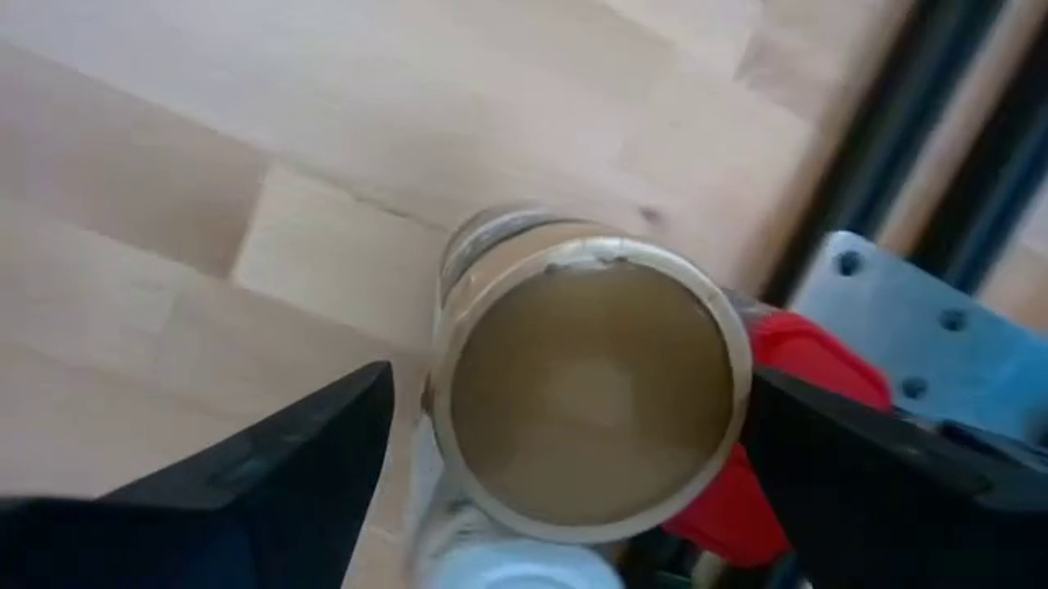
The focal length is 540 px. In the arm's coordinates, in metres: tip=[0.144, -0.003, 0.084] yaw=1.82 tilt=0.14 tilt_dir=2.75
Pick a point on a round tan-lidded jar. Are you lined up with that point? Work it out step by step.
Round tan-lidded jar: pixel (591, 393)
Spot straight below the gripper: (575, 384)
Error right in the image ≈ 0.001 m
Error up in the image ≈ 0.002 m
Image right, in the arm's axes = (cos(yaw), sin(yaw)) = (cos(1.82), sin(1.82)) = (-0.247, 0.969)
Image up, in the arm's axes = (-sin(yaw), cos(yaw)) = (-0.969, -0.247)
Move = error right × image right + error up × image up = 0.001 × (-0.247, 0.969) + 0.002 × (-0.969, -0.247) = (-0.002, 0.000) m
Goal = tip + move = (0.144, -0.003) + (-0.002, 0.000) = (0.142, -0.003) m
Distance to move = √((-0.002)² + 0.000²) = 0.002 m
Lined up (within 0.02 m)? 0.002 < 0.02, so yes
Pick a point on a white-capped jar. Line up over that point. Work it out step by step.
White-capped jar: pixel (490, 563)
Spot straight below the gripper: (575, 384)
Error right in the image ≈ -0.019 m
Error up in the image ≈ -0.037 m
Image right, in the arm's axes = (cos(yaw), sin(yaw)) = (cos(1.82), sin(1.82)) = (-0.247, 0.969)
Image up, in the arm's axes = (-sin(yaw), cos(yaw)) = (-0.969, -0.247)
Move = error right × image right + error up × image up = -0.019 × (-0.247, 0.969) + (-0.037) × (-0.969, -0.247) = (0.041, -0.009) m
Goal = tip + move = (0.144, -0.003) + (0.041, -0.009) = (0.185, -0.012) m
Distance to move = √(0.041² + (-0.009)²) = 0.042 m
Lined up before the move (within 0.02 m)? 0.042 ≥ 0.02, so no
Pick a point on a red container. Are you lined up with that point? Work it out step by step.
Red container: pixel (731, 511)
Spot straight below the gripper: (575, 384)
Error right in the image ≈ 0.044 m
Error up in the image ≈ -0.044 m
Image right, in the arm's axes = (cos(yaw), sin(yaw)) = (cos(1.82), sin(1.82)) = (-0.247, 0.969)
Image up, in the arm's axes = (-sin(yaw), cos(yaw)) = (-0.969, -0.247)
Move = error right × image right + error up × image up = 0.044 × (-0.247, 0.969) + (-0.044) × (-0.969, -0.247) = (0.032, 0.054) m
Goal = tip + move = (0.144, -0.003) + (0.032, 0.054) = (0.176, 0.051) m
Distance to move = √(0.032² + 0.054²) = 0.063 m
Lined up (within 0.02 m)? 0.063 ≥ 0.02, so no
